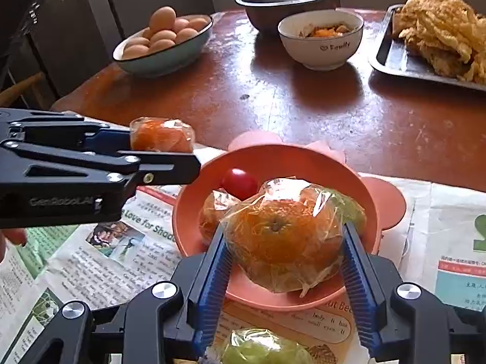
<question>distance from camera to the orange bear-eared bowl seen at [264, 162]?
A: 438 mm
B: 269 mm
C: 165 mm</question>
<answer>B</answer>
<question>Set the gripper width for the white bowl seen at [316, 53]: how wide is it?
A: 50 mm
B: 35 mm
C: 71 mm
D: 101 mm</question>
<answer>D</answer>
<question>I'd like the distance from the camera to the cherry tomato seen at [236, 183].
A: 486 mm
B: 244 mm</question>
<answer>B</answer>
<question>Looking at this photo, what's the depth of the white bowl seen at [316, 53]?
A: 372 mm
B: 770 mm</question>
<answer>A</answer>
<question>Could you work out the distance between the cherry tomato seen at [236, 183] and the white bowl seen at [316, 53]?
A: 377 mm
B: 208 mm</question>
<answer>B</answer>
